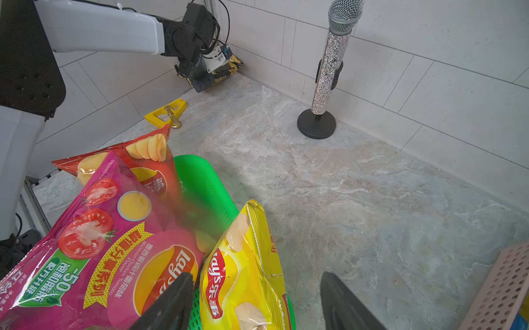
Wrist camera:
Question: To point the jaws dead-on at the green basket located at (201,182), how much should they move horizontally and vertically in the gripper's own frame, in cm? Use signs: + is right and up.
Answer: (-12.4, -10.8)

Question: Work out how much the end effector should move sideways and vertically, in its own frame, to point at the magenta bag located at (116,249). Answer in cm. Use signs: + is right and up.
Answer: (-17.8, -9.4)

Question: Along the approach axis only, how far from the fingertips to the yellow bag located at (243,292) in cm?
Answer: 6.3

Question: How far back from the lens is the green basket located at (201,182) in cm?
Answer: 40.7

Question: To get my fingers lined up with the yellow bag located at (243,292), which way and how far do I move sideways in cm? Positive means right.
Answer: -1.5

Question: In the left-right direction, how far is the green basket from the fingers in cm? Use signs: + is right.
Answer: -12.4

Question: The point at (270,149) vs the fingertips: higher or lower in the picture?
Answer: higher

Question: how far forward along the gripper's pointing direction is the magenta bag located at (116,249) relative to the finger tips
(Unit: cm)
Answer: 10.6

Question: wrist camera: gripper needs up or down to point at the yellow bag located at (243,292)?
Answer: down

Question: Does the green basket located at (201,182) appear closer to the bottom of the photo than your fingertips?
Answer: no

